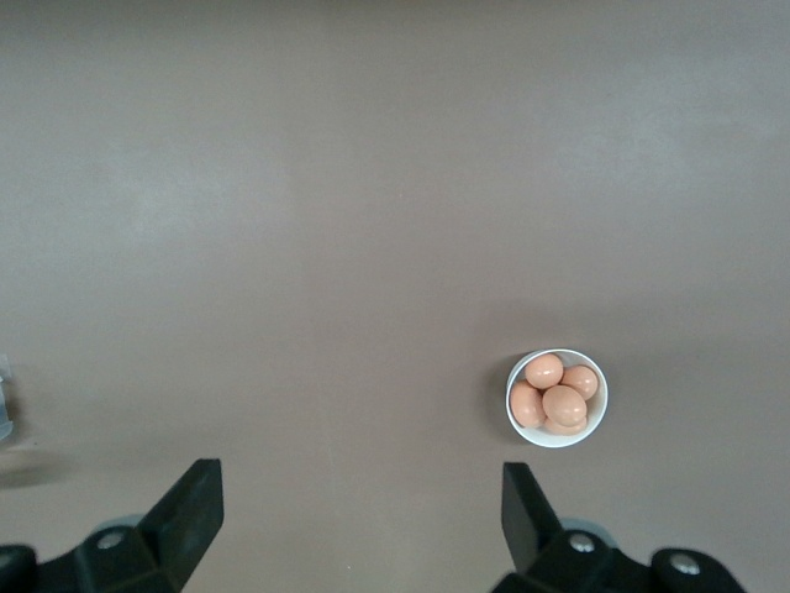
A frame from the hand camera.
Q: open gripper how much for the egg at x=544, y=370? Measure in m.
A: roughly 0.043 meters
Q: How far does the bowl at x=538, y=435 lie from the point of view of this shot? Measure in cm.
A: Looks like 56.4 centimeters.
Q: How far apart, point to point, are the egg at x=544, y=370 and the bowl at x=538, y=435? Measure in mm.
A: Just about 81 millimeters.
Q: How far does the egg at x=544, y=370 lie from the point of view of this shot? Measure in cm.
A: Depth: 55.0 centimeters.
